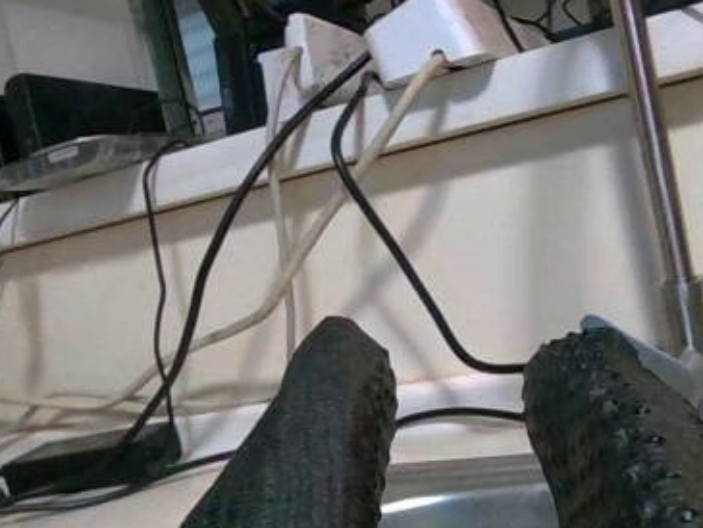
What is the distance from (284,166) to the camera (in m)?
0.542

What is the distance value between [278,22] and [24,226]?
0.276 metres

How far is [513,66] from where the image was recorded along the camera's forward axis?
0.468m

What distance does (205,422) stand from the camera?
2.094ft

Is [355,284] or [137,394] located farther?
[137,394]

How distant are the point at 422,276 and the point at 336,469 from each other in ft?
1.583

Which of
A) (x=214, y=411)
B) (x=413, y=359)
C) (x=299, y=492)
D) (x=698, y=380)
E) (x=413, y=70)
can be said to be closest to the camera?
(x=299, y=492)

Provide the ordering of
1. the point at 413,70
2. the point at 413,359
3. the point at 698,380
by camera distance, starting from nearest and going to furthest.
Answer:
the point at 698,380, the point at 413,70, the point at 413,359

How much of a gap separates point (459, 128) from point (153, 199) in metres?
0.249

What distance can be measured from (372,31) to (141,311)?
1.030 ft

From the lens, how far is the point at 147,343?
2.152 ft

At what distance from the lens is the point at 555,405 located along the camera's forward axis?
0.093m

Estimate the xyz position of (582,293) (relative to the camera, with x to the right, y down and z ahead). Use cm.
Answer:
(15.4, 2.0, 50.1)

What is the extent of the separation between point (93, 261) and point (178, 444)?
0.173 metres

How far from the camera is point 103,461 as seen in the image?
60.9 centimetres

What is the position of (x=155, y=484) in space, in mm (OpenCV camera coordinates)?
(-149, 169, 595)

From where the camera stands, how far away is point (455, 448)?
50.0 cm

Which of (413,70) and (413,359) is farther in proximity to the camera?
(413,359)

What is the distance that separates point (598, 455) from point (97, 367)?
2.156 feet

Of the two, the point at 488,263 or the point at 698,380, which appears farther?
the point at 488,263

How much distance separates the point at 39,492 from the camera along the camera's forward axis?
610mm

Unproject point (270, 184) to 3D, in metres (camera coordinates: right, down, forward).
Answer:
(-0.053, -0.053, 0.524)

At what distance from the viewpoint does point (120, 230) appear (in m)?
0.653
